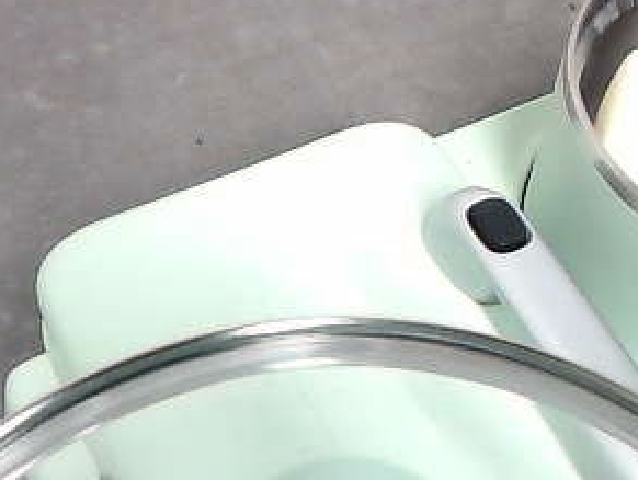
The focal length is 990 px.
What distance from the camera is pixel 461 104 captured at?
519 mm

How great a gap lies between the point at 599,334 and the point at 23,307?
262mm

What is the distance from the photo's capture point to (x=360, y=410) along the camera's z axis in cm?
32.5

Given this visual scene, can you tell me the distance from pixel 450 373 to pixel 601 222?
6.97 inches

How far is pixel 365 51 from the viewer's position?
538 millimetres

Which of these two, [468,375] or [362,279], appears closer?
[468,375]

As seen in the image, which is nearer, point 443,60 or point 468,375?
point 468,375

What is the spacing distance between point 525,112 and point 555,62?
11.2 cm

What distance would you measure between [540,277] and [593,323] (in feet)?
0.072

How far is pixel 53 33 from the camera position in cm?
53.9

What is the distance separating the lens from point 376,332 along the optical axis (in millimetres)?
170

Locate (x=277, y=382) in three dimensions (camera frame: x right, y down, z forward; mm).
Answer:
(-14, 48, 330)

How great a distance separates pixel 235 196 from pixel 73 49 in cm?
20.3

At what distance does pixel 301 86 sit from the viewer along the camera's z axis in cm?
52.3

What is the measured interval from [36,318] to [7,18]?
0.187 metres

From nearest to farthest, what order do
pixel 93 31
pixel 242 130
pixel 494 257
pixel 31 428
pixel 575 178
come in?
pixel 31 428 → pixel 494 257 → pixel 575 178 → pixel 242 130 → pixel 93 31

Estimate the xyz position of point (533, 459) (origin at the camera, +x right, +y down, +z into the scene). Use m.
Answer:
(0.069, 0.070, 0.313)

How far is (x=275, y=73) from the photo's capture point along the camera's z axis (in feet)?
1.732

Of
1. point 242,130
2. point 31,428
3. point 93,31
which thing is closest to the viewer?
point 31,428

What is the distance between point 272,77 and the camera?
0.526 m

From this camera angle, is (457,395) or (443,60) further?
(443,60)

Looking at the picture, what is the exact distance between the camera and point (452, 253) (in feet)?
1.121

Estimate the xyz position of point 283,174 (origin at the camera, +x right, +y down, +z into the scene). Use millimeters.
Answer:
(-13, -25, 381)
